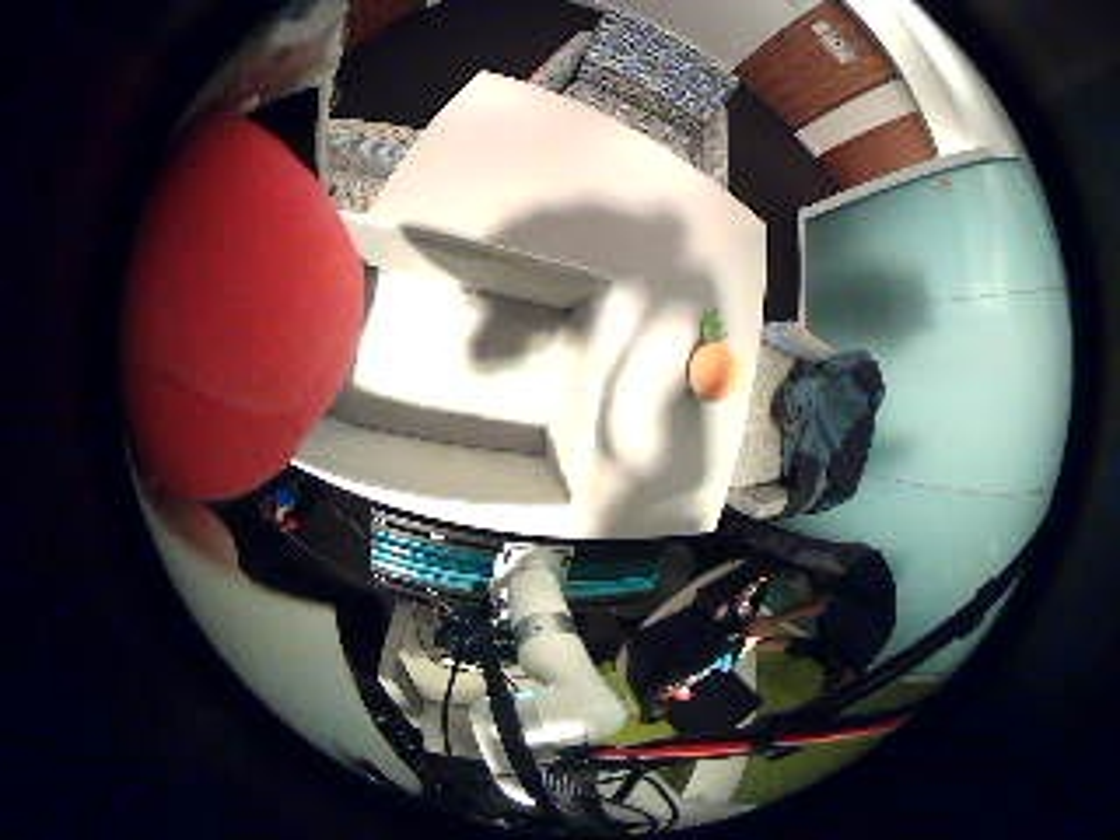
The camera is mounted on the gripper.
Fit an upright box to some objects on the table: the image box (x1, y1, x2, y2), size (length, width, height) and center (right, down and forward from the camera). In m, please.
orange fruit: [686, 312, 738, 402], [0.170, 0.072, 0.071], [0.267, -0.109, 0.400] m

